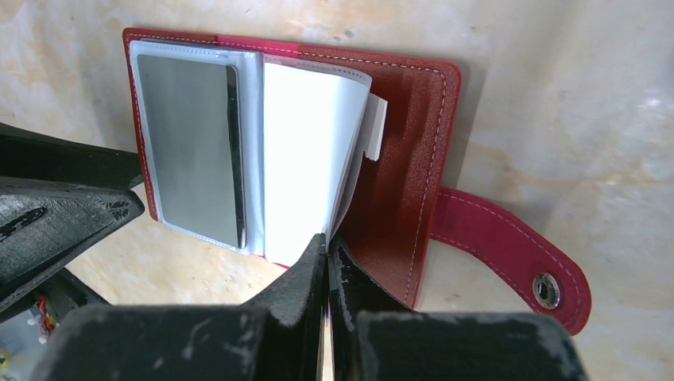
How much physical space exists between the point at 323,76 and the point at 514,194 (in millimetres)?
74

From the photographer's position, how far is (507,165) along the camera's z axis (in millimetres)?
108

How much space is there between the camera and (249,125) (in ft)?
0.445

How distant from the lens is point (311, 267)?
0.102 metres

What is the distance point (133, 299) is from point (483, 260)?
0.285m

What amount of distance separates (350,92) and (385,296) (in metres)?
0.065

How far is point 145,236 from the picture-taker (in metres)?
0.236

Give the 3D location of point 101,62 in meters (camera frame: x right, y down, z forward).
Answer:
(-0.131, -0.073, 0.189)

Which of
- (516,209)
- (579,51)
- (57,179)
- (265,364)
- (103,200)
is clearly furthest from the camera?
(57,179)

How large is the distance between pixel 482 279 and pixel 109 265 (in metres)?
0.293

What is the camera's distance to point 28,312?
44.2 cm

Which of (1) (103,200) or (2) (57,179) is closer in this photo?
(1) (103,200)

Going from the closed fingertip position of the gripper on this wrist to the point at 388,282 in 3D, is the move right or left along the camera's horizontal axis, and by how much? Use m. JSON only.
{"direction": "right", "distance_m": 0.025}

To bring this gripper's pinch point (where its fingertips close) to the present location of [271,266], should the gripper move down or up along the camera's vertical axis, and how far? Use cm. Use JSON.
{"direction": "down", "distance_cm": 1.9}

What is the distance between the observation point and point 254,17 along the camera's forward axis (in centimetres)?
13.2

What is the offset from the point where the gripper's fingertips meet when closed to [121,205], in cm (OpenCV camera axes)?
(-9.4, -1.5, 0.5)

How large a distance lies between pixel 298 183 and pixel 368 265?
44 mm

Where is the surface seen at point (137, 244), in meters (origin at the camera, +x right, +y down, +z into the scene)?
(-0.145, 0.038, 0.247)

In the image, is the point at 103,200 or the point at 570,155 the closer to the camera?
the point at 570,155

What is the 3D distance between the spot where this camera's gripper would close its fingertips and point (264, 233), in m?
0.029

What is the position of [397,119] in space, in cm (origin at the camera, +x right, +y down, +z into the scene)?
(2.0, -2.4, 11.5)

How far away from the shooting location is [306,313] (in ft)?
0.229

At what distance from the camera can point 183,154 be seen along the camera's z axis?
0.158m

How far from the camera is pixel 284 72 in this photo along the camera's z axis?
0.122 meters

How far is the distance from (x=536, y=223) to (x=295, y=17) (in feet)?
0.359

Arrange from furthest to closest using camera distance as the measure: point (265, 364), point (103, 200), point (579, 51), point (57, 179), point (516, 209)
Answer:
point (57, 179), point (103, 200), point (516, 209), point (579, 51), point (265, 364)
